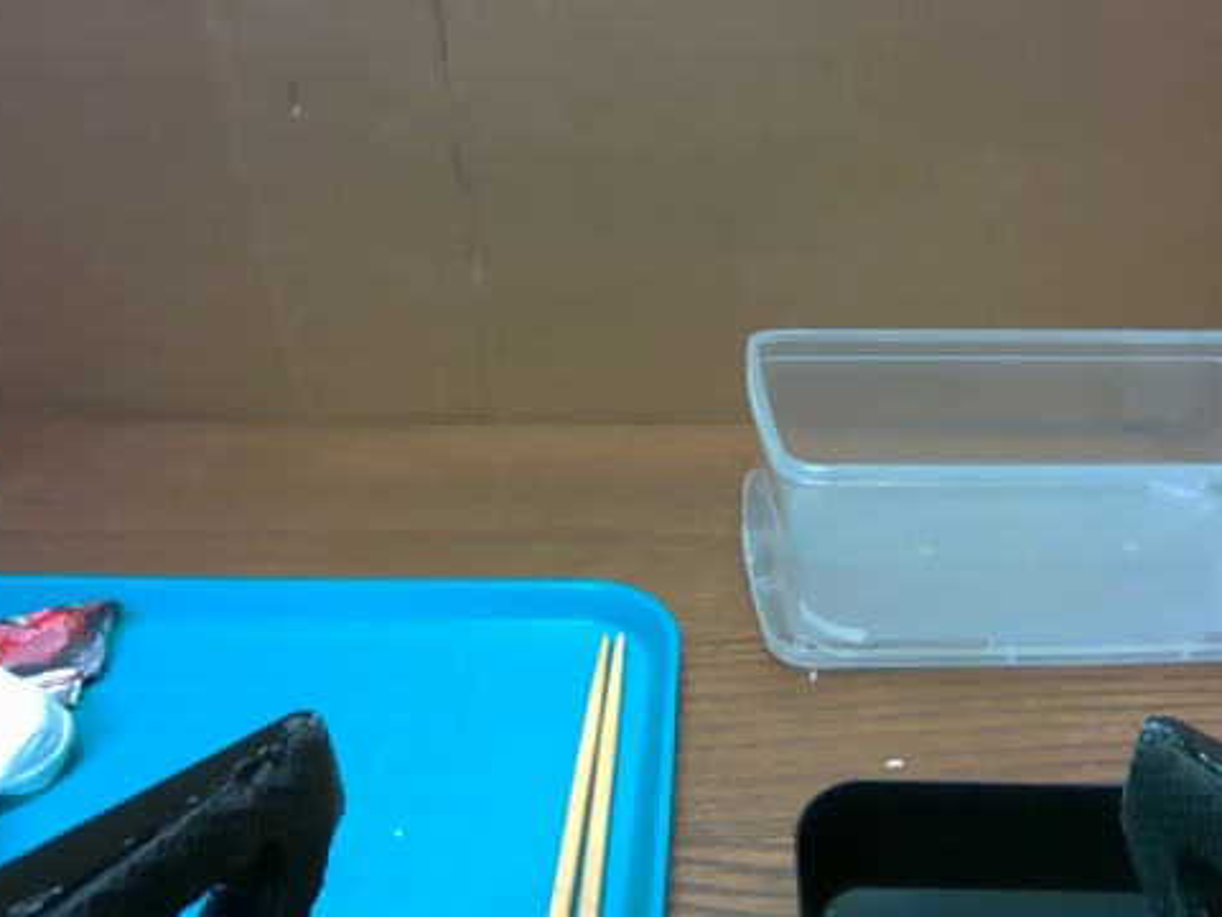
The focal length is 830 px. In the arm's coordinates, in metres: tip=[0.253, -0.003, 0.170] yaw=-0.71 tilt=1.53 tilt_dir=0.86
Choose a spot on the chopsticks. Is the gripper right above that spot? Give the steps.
Chopsticks: at (589, 762)
Where the gripper would land: below the picture
Gap right in the picture ≈ -0.053 m
Gap up in the picture ≈ 0.167 m
Picture right, in the arm's axes = (cos(yaw), sin(yaw)) = (cos(-0.71), sin(-0.71)) = (0.758, -0.652)
Picture up, in the arm's axes = (-sin(yaw), cos(yaw)) = (0.652, 0.758)
Move = gap right * picture right + gap up * picture up = -0.053 * (0.758, -0.652) + 0.167 * (0.652, 0.758) = (0.069, 0.161) m
New position = tip + move = (0.253, -0.003) + (0.069, 0.161) = (0.322, 0.158) m
Distance to move = sqrt(0.069^2 + 0.161^2) = 0.175 m
Lined up (within 0.02 m)? 0.175 >= 0.02, so no
